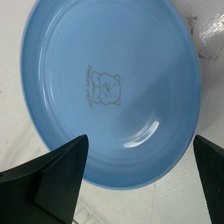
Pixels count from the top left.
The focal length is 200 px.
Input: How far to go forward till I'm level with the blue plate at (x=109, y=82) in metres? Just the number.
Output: 0.071
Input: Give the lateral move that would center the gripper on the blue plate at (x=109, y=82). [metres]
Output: left 0.031
